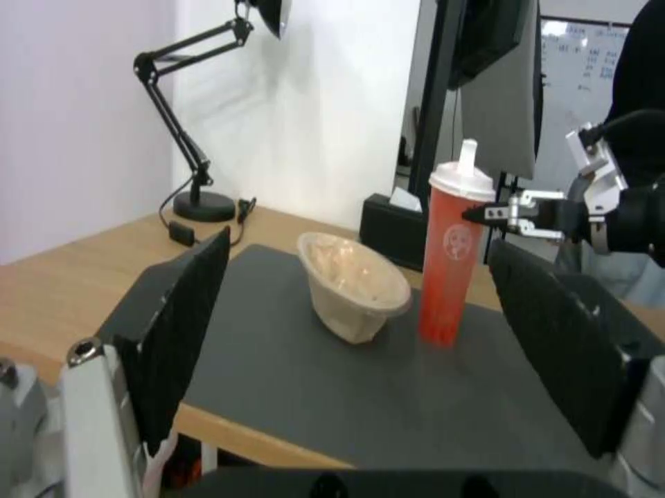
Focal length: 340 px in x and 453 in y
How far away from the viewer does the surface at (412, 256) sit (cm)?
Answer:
74.9 cm
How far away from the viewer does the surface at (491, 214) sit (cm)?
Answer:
41.0 cm
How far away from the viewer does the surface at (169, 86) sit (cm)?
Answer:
98.7 cm
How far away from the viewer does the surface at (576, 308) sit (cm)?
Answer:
8.6 cm
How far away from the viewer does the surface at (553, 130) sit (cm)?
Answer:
256.6 cm
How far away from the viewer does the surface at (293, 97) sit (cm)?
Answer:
92.8 cm
